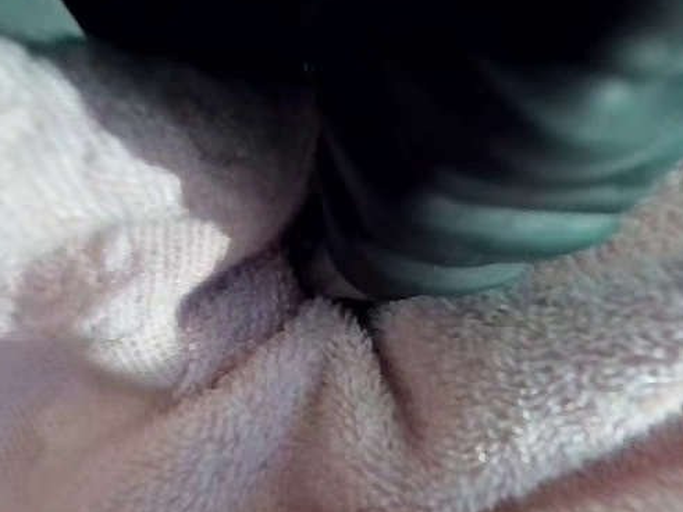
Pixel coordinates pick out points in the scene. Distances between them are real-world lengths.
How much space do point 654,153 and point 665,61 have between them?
15 millimetres

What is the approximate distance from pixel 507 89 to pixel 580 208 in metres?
0.027

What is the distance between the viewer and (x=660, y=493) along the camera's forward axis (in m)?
0.064

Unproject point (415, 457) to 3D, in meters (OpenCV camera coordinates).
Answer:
(0.011, 0.032, 0.064)

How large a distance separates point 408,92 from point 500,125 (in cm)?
1.4

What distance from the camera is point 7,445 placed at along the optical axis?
0.097 metres

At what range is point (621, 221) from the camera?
0.239 feet

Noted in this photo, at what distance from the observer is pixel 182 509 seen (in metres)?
0.069

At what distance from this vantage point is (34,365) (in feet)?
0.311

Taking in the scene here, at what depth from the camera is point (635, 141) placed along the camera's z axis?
0.057 meters

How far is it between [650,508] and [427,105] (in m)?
0.070

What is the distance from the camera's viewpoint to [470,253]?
0.073 m

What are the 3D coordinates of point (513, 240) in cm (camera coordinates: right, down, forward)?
(2.8, -0.2, 7.1)

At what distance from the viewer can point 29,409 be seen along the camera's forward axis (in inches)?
3.75

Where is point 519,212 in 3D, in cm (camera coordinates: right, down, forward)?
(2.8, -0.7, 6.9)

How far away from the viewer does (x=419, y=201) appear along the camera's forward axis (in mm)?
69

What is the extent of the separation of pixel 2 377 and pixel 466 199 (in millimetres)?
112
